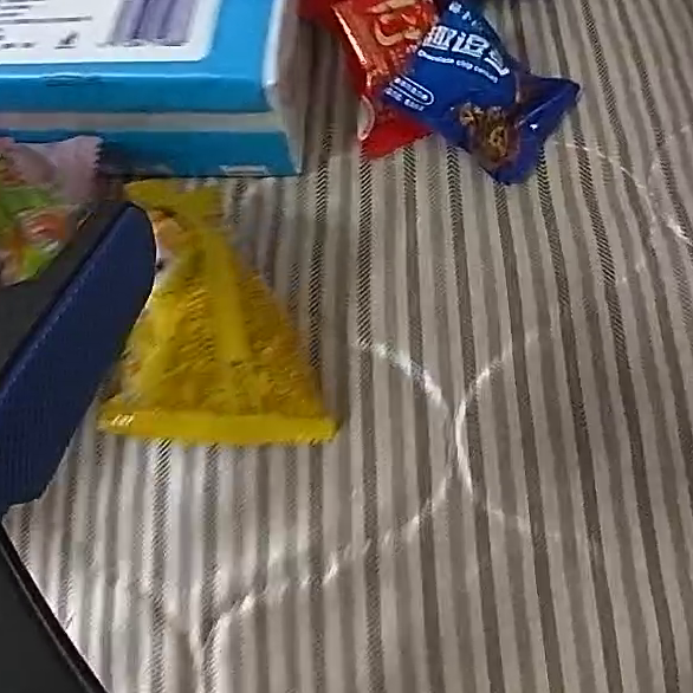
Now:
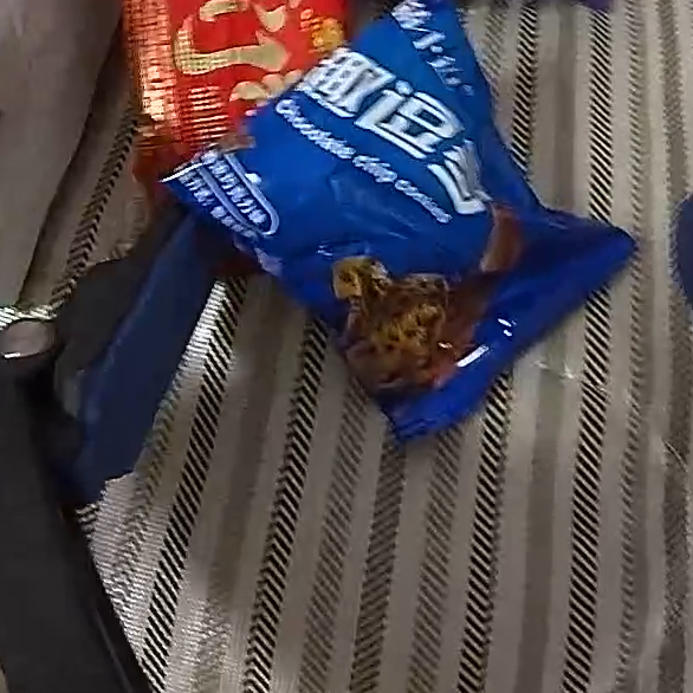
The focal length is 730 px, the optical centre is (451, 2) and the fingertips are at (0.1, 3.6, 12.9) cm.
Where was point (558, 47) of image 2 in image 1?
[531, 16]
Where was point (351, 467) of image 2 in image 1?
[482, 203]
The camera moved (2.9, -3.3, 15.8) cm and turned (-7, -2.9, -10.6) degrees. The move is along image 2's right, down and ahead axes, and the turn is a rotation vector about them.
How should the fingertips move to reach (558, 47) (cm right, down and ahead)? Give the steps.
Match in image 1: (531, 16)
Lens distortion: small
Without the rotation = (531, 16) rotated by (7, 2.9, 10.6) degrees = (573, -55)
Shift in y = -55 − 47 = -102 px
Pixels from centre = -55 − 2 = -57 px
Depth = (focal length × move down − pixels from centre × move ahead) / shift = (730 × (-3.3) − (-57) × 15.8) / (-102) = (-2409 − (-900.6)) / (-102) = -1508.4 / (-102) = 14.8 cm
Right of the camera = (x − centre x) × depth / focal length = (558 − 451) × 14.8 / 730 = 2.2 cm
Down from the camera = (y − centre y) × depth / focal length = (47 − 2) × 14.8 / 730 = 0.9 cm
Offset = (right, down, depth) − fingertips = (2.2, 0.9, 14.8) − (0.1, 3.6, 12.9) = (2.1, -2.7, 1.9) cm
If I closed now, would that point be between the fingertips? no
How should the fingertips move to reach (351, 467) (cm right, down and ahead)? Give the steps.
Match in image 1: (482, 203)
Lens distortion: too large to triangulate
Estimated depth ≈ 9.8 cm
Right of the camera ≈ -1.6 cm
Down from the camera ≈ 7.4 cm
Offset = (right, down, depth) − fingertips = (-1.6, 7.4, 9.8) − (0.1, 3.6, 12.9) = (-1.7, 3.8, -3.1) cm
If I closed now, would that point be between the fingertips? no
